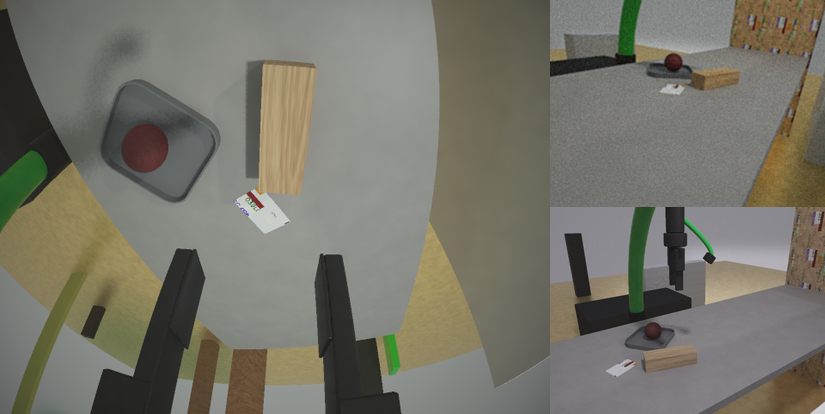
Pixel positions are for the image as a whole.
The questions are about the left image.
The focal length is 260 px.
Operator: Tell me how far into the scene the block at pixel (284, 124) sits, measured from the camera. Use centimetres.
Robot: approximately 27.9 cm
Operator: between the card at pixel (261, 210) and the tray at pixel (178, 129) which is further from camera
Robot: the card
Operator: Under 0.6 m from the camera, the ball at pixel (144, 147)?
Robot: yes
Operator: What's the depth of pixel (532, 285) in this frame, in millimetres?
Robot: approximately 363 mm
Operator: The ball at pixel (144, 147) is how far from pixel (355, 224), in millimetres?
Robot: approximately 345 mm
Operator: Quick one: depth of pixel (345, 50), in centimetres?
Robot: approximately 25.7 cm
